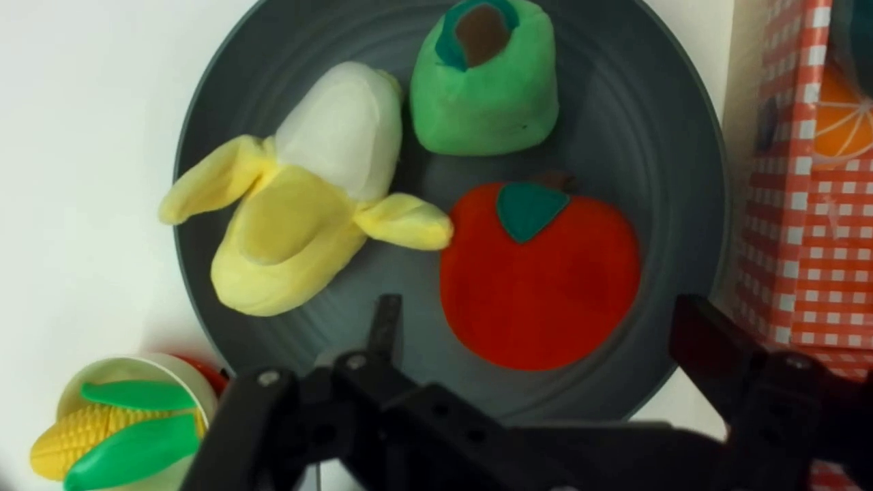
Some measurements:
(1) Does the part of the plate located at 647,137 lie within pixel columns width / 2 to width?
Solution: yes
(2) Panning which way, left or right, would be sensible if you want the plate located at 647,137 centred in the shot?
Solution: right
